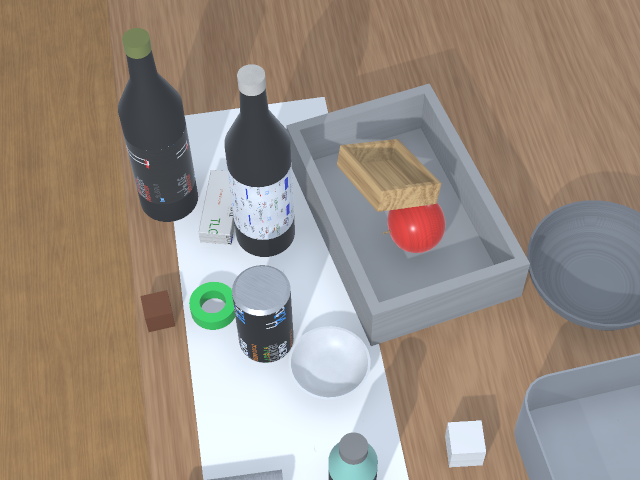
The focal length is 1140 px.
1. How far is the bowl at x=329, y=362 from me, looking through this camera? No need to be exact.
1.4 m
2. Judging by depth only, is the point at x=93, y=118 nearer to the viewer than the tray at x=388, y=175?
no
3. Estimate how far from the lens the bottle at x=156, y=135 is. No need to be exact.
1.3 m
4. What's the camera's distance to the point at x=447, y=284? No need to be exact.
1.3 m
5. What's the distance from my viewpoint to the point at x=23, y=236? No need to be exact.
2.5 m
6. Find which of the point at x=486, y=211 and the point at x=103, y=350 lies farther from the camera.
the point at x=103, y=350
